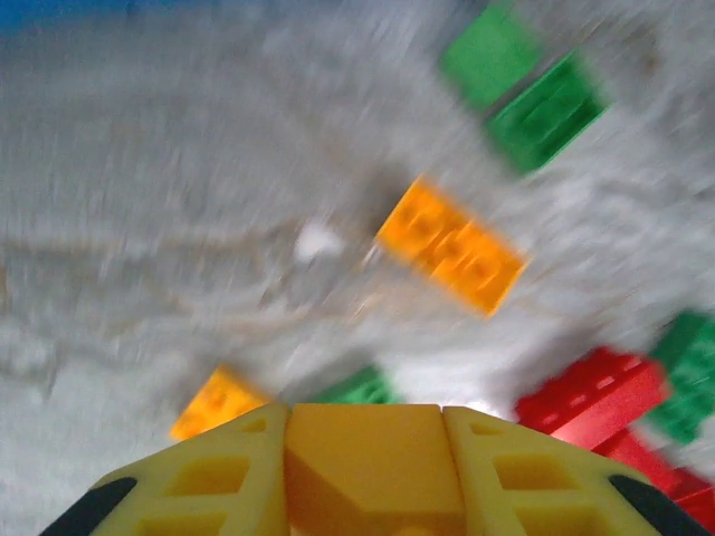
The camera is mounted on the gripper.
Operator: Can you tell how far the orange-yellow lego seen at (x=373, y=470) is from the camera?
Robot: 0.069m
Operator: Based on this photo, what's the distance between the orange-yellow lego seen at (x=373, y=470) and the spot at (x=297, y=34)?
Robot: 0.191m
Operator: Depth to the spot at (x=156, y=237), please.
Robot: 0.192m
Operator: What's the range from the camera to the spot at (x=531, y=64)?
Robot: 0.184m
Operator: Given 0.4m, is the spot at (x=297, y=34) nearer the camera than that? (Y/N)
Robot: Y
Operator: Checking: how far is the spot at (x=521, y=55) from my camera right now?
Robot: 0.184m
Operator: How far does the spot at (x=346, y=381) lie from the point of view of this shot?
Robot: 0.209m
